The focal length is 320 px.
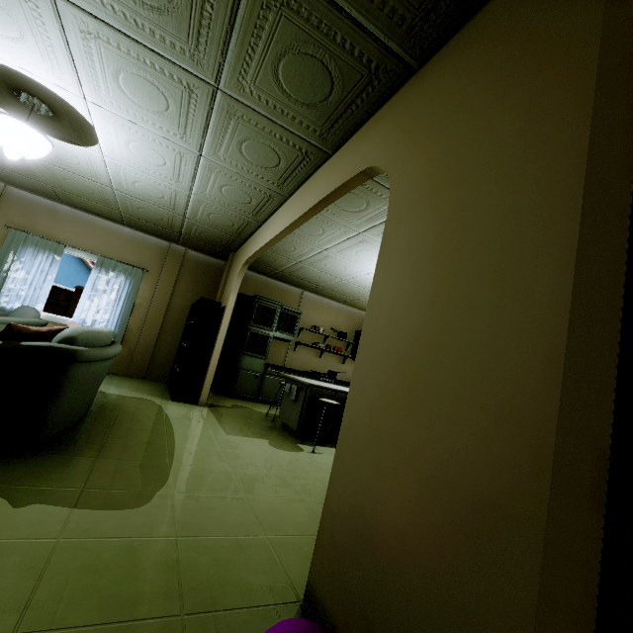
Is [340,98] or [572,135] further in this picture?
[340,98]

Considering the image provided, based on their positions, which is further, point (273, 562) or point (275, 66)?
point (275, 66)

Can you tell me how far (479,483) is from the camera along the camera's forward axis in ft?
2.89

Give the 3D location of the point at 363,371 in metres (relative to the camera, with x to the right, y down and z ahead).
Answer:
(0.22, 0.26, 1.49)

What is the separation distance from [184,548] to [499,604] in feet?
4.70

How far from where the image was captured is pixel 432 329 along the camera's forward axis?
119cm

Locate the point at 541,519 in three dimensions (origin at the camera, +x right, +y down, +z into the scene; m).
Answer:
(0.52, 0.47, 0.73)

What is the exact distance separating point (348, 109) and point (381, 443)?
2.18 meters

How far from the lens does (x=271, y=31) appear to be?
182 cm

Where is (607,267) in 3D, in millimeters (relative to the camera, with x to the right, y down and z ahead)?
(699, -118, 760)

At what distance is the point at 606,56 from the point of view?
2.97ft

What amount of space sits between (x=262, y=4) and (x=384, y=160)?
3.38 feet

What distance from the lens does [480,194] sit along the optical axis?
1172 millimetres

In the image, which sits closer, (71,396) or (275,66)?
(275,66)

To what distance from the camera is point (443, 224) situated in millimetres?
1298

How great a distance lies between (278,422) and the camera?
5219mm

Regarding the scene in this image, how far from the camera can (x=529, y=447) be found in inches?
31.4

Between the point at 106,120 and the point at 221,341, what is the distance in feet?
10.4

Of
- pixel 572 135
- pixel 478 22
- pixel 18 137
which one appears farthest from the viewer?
pixel 18 137

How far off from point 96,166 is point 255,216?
6.71ft

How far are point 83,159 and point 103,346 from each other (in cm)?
268

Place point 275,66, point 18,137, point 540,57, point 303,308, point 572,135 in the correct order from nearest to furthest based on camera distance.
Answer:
point 572,135 < point 540,57 < point 275,66 < point 18,137 < point 303,308

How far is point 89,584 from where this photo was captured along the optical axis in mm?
1225
